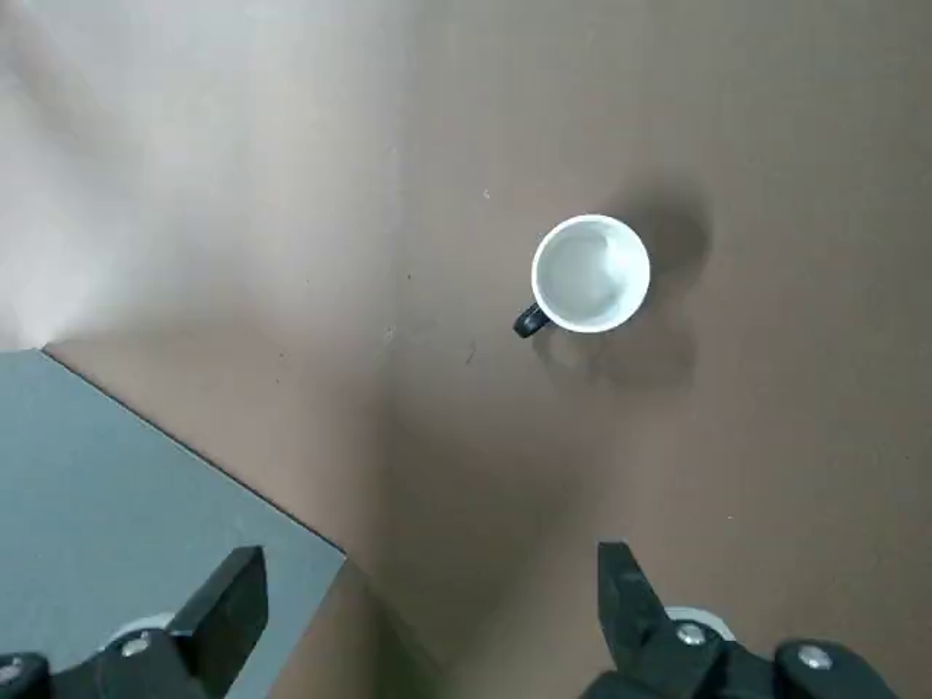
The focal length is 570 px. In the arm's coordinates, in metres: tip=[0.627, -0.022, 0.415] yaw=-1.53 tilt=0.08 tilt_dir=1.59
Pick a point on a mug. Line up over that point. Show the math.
Mug: pixel (591, 275)
Where the gripper would land: (495, 360)
Error right in the image ~ 0.092 m
Error up in the image ~ 0.081 m
Image right, in the arm's axes = (cos(yaw), sin(yaw)) = (cos(-1.53), sin(-1.53)) = (0.041, -0.999)
Image up, in the arm's axes = (-sin(yaw), cos(yaw)) = (0.999, 0.041)
Move = error right * image right + error up * image up = 0.092 * (0.041, -0.999) + 0.081 * (0.999, 0.041) = (0.085, -0.089) m
New position = tip + move = (0.627, -0.022) + (0.085, -0.089) = (0.712, -0.111) m
Distance to move = sqrt(0.085**2 + (-0.089)**2) = 0.123 m
Lined up already (within 0.02 m)? 0.123 >= 0.02, so no
